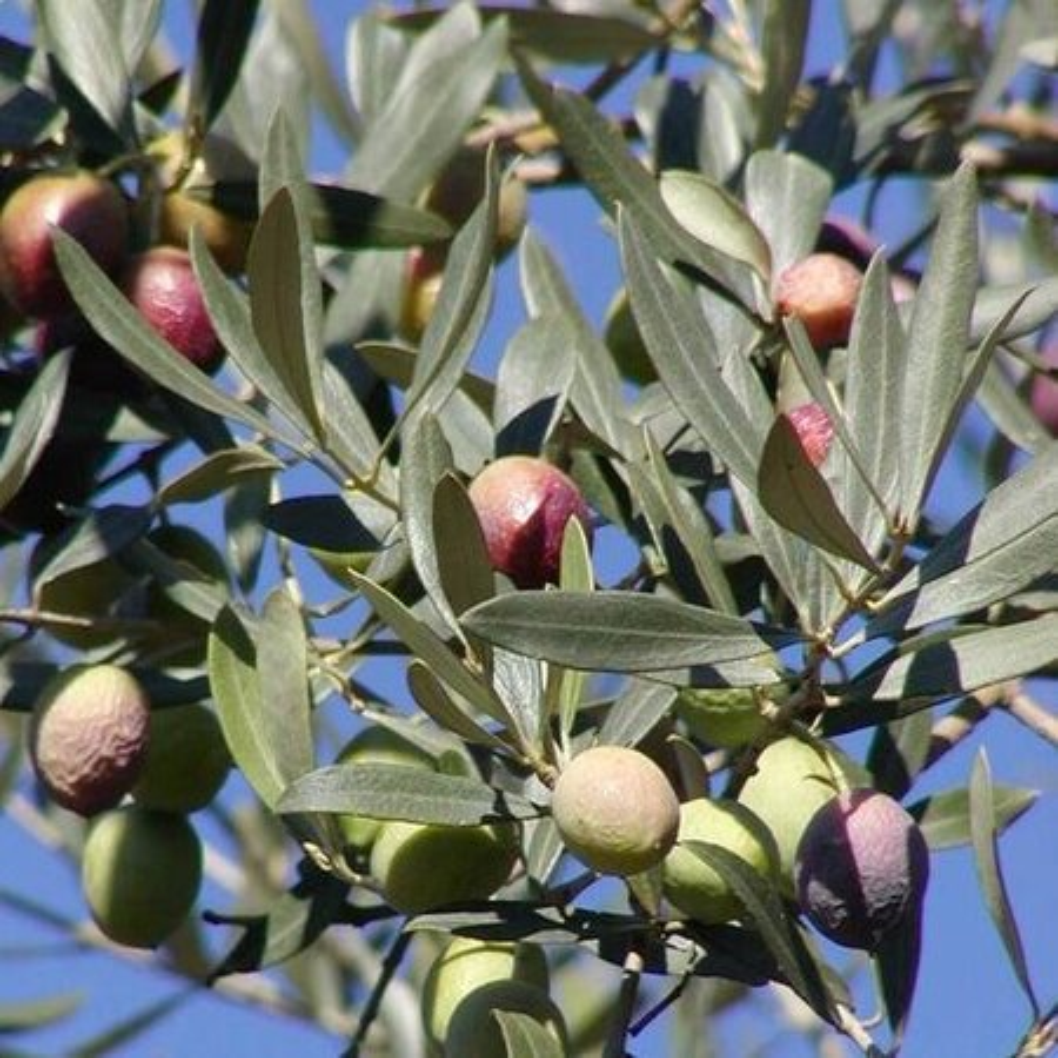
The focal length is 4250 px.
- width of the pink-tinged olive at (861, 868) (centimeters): 2
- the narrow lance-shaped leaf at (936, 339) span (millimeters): 50
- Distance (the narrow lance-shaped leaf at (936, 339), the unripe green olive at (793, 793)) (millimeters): 73
